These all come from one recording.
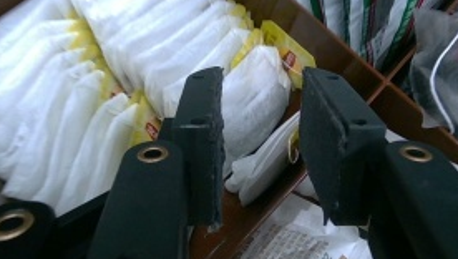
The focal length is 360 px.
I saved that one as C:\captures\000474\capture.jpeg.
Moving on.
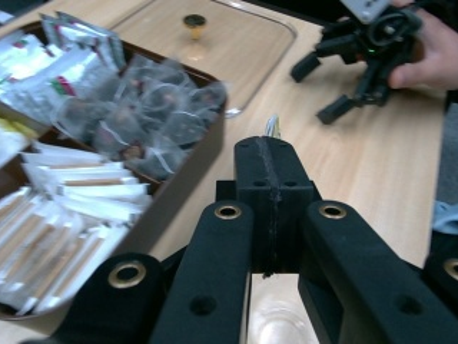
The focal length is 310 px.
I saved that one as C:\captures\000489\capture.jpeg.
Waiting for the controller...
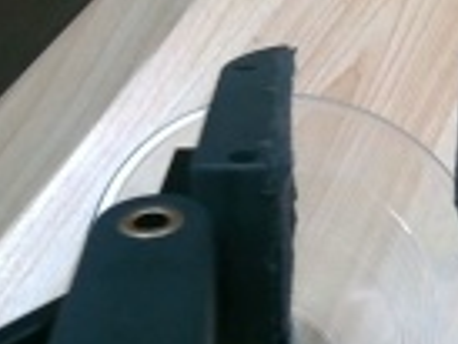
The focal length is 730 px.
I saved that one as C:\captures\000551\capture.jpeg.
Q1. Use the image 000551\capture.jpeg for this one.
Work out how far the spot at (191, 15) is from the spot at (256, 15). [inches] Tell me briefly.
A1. That's roughly 1.0 in.

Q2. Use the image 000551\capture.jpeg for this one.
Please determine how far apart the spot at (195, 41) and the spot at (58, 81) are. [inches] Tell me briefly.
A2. About 2.0 in.

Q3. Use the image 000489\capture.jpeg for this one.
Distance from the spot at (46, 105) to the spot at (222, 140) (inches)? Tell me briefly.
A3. Around 6.7 in, point to point.

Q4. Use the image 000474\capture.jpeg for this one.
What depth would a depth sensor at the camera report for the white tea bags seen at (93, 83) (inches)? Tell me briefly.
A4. Maybe 5.5 in.

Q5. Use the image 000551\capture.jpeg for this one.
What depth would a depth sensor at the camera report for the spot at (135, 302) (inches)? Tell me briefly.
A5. Around 2.6 in.

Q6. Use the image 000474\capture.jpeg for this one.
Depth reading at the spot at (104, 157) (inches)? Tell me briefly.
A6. About 5.2 in from the camera.

